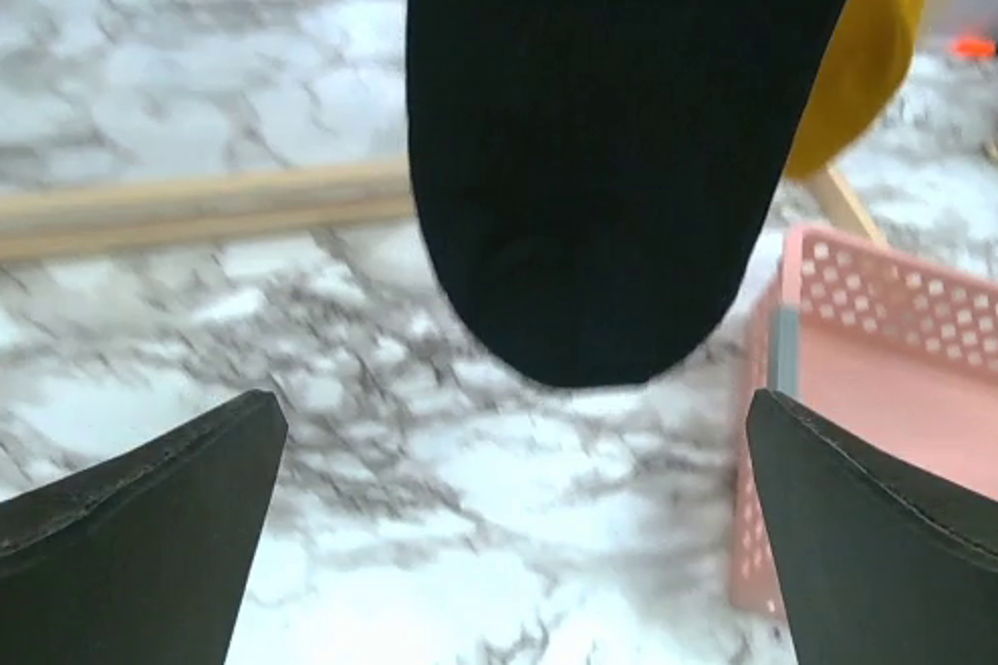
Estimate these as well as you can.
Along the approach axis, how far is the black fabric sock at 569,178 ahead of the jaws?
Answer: Roughly 49 mm
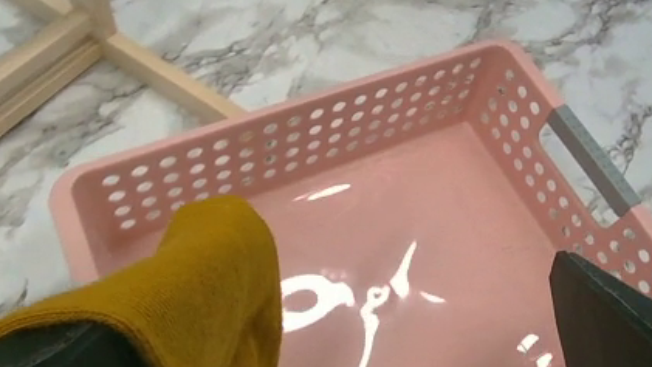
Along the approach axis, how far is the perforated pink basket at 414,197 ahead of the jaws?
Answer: Roughly 190 mm
